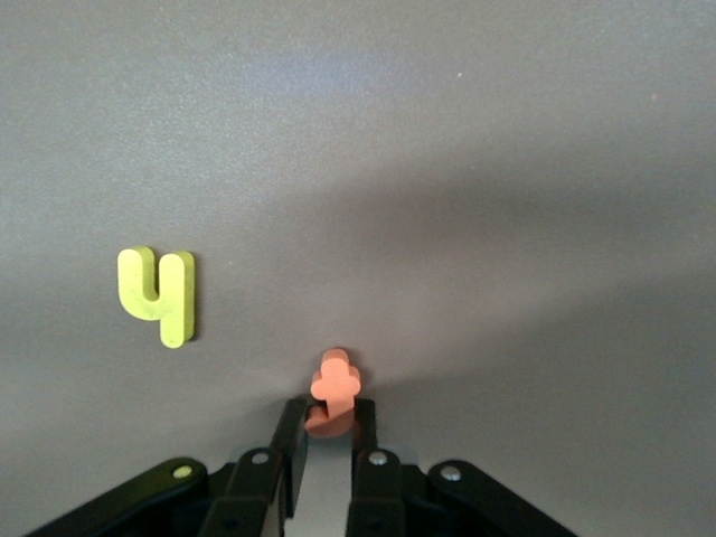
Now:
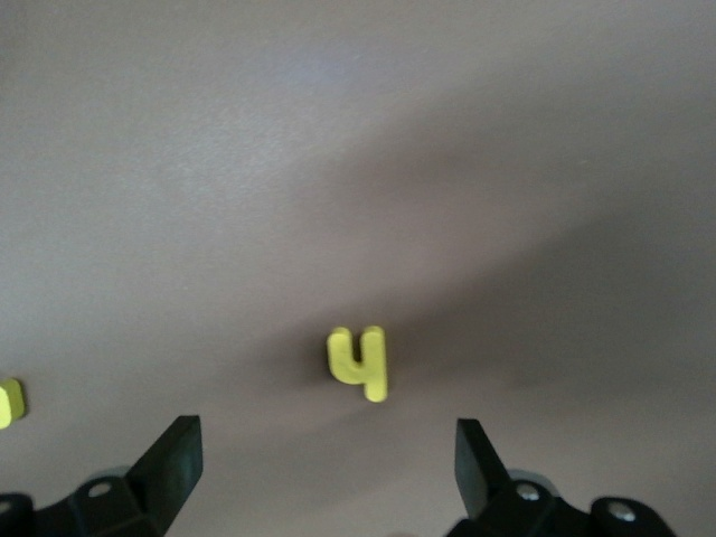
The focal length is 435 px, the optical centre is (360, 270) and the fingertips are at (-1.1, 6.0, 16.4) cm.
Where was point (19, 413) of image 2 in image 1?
out of view
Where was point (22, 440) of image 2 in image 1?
out of view
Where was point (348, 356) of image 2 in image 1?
[141, 282]
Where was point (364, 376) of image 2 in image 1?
[160, 312]
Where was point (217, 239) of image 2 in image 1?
out of view
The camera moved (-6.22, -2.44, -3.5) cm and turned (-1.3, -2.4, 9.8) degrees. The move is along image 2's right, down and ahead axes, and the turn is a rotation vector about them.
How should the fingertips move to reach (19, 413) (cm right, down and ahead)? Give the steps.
Match in image 1: out of view, so can't triangulate
Depth ~ 20.7 cm
Right of the camera ~ -16.5 cm
Down from the camera ~ 6.9 cm
Offset = (right, down, depth) - fingertips = (-16.5, 6.9, 20.7) - (-1.1, 6.0, 16.4) = (-15.4, 0.9, 4.3) cm
Between the fingers? no
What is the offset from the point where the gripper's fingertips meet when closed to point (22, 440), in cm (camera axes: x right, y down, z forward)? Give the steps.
Match in image 1: out of view, so can't triangulate
Depth ~ 21.9 cm
Right of the camera ~ -17.2 cm
Down from the camera ~ 8.7 cm
Offset = (right, down, depth) - fingertips = (-17.2, 8.7, 21.9) - (-1.1, 6.0, 16.4) = (-16.1, 2.7, 5.5) cm
Between the fingers? no
